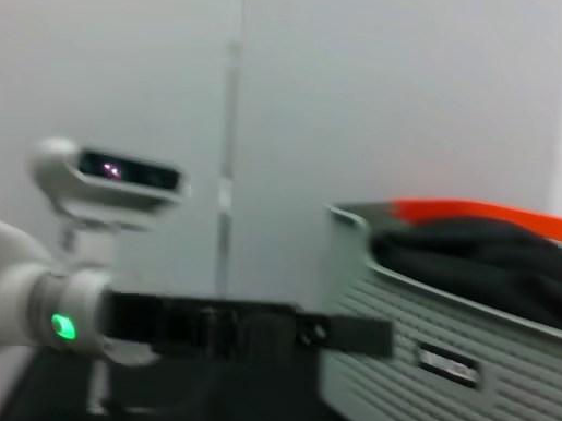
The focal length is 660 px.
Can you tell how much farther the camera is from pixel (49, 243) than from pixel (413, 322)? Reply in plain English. Estimated 20.5 centimetres.
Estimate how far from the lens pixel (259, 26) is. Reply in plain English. Roughly 71.8 centimetres.
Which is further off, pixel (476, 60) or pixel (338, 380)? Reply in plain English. That's pixel (476, 60).
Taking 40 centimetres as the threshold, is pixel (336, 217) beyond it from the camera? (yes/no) yes
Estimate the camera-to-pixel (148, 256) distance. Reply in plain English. Somewhere near 75.2 centimetres.
